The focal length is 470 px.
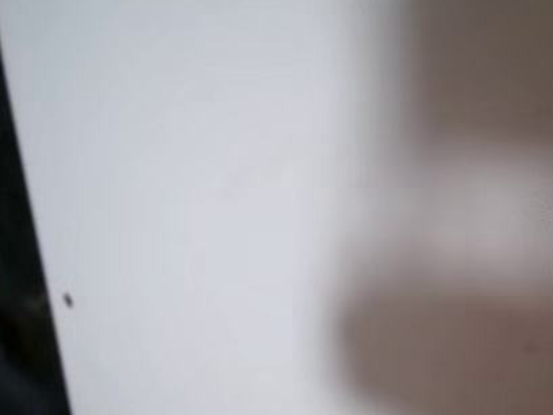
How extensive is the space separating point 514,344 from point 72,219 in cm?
20.4

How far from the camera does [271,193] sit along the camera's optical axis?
0.16m

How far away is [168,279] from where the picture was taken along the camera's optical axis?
0.20 m

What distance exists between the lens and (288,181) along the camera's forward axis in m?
0.15

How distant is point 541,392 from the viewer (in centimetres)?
12.0

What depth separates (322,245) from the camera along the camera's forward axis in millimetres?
152

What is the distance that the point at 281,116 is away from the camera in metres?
0.15

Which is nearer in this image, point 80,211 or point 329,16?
point 329,16

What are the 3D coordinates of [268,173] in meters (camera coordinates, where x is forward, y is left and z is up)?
(0.158, 0.003, 0.011)

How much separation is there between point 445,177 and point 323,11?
56 millimetres

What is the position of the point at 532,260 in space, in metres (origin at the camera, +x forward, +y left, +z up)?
(0.115, -0.064, -0.013)

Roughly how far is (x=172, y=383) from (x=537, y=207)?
0.593ft

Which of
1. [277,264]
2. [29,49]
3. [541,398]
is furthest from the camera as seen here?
[29,49]

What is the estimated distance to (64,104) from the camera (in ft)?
0.71

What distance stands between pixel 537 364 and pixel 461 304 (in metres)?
0.02

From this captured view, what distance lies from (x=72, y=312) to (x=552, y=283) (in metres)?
0.24

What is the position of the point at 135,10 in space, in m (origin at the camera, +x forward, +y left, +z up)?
(0.176, 0.049, 0.069)

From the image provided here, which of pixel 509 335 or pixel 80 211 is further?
pixel 80 211

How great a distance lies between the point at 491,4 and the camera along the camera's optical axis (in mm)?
110

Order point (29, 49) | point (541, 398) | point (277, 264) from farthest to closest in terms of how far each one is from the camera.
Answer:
point (29, 49) → point (277, 264) → point (541, 398)

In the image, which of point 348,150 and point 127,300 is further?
point 127,300

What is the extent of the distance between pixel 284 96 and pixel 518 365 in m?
0.10

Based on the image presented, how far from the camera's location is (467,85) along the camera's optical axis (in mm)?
116
